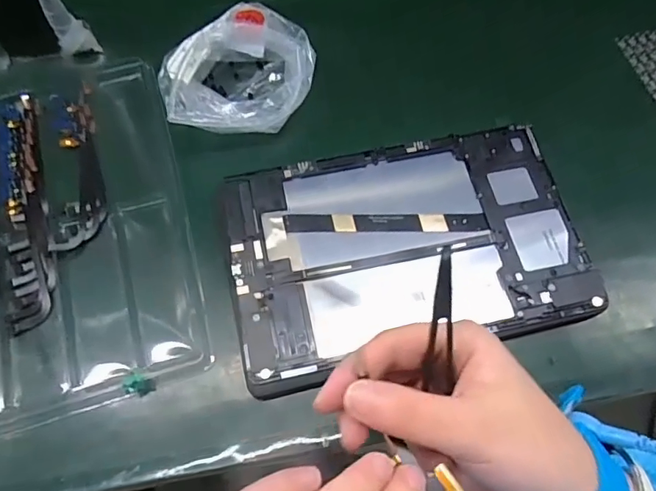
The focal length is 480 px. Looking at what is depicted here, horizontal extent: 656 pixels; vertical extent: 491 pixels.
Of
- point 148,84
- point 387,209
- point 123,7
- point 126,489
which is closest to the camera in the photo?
point 126,489

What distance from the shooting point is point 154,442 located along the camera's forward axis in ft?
0.988

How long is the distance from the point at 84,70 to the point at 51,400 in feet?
0.894

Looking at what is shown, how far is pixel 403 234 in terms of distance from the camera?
1.110ft

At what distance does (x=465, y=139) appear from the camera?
1.213 feet

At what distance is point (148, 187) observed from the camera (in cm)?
37.2

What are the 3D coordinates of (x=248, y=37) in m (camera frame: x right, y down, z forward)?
(-0.065, -0.170, 0.395)

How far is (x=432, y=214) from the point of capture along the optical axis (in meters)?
0.346

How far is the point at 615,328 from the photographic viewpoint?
339 millimetres

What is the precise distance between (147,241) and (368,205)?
0.162 m

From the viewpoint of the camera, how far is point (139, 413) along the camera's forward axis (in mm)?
306

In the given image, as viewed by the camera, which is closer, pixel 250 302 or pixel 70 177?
pixel 250 302

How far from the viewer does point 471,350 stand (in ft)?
0.659

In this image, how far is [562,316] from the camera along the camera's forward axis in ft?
1.040

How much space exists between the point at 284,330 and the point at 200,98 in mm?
198

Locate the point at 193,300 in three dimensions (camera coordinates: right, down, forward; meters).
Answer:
(-0.093, 0.038, 0.334)

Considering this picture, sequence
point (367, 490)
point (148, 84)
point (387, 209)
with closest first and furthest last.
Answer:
point (367, 490)
point (387, 209)
point (148, 84)

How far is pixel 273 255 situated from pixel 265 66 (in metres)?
0.187

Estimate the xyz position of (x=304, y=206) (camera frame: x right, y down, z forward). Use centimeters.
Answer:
(-1.7, -2.8, 34.9)

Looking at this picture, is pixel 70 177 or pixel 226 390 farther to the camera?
pixel 70 177

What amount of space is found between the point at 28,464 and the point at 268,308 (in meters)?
0.172

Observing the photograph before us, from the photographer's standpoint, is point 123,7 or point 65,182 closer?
point 65,182

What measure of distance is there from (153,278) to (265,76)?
19.6cm
